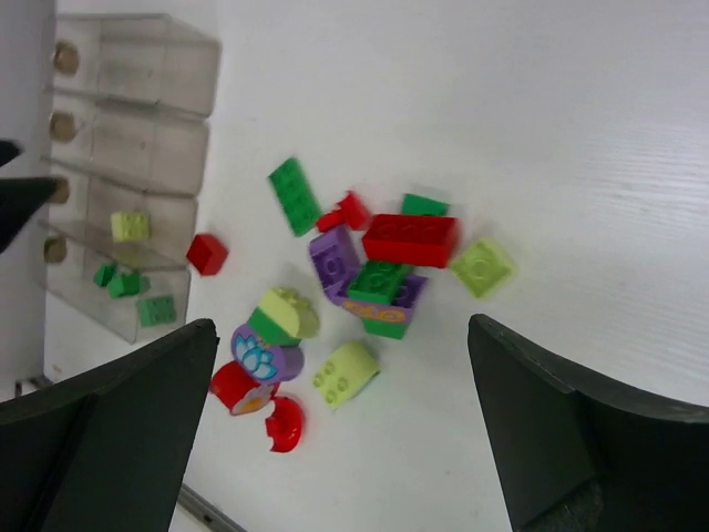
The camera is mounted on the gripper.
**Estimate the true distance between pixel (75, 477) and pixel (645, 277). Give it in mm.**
My estimate is 292 mm.

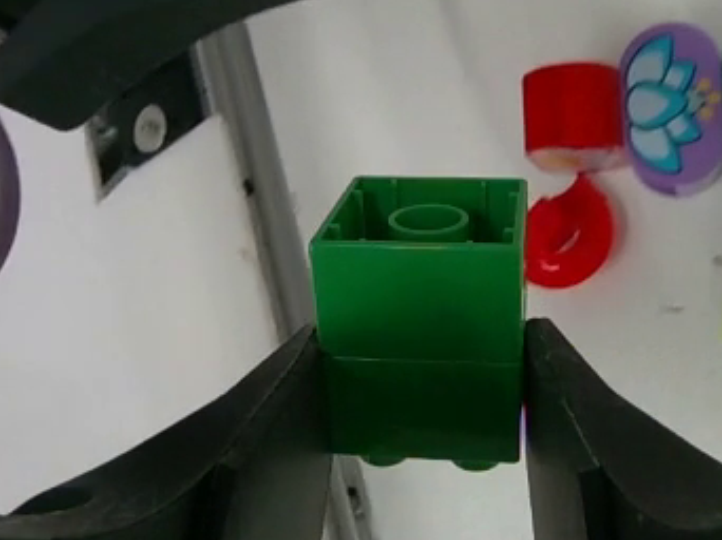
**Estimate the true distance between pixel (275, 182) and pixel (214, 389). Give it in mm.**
My estimate is 126 mm.

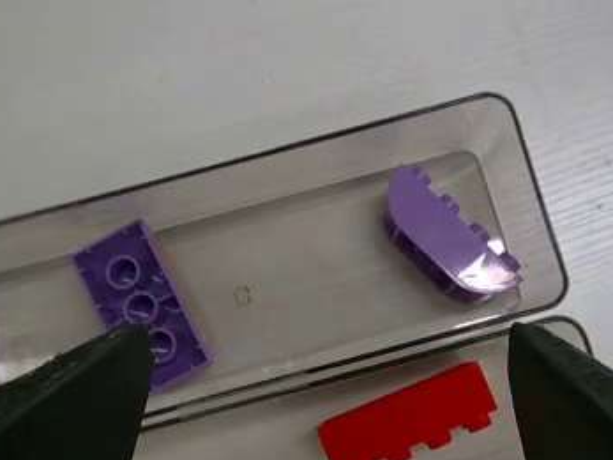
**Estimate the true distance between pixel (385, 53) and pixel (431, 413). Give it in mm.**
My estimate is 157 mm.

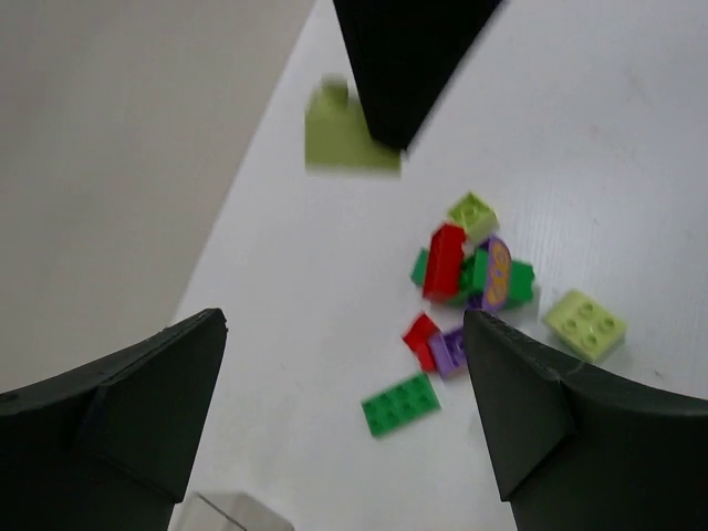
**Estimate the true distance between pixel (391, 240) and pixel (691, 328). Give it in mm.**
My estimate is 256 mm.

